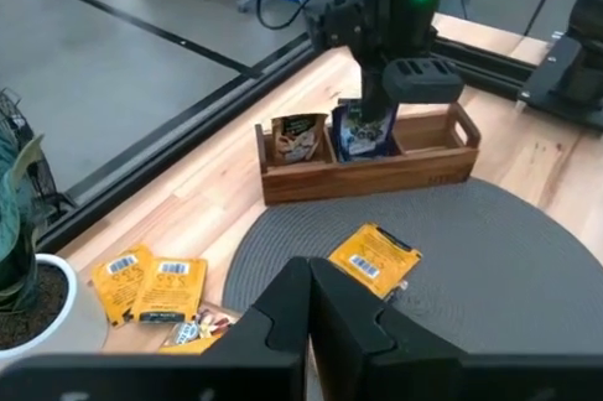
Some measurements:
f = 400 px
From the tips of the fingers, how far forward along the approach axis is the packet at [373, 255] in inches?
=> 10.5 inches.
How far is the packet at [373, 255] displaced sideways from the gripper fingers in inches?
=> Right 3.5 inches.
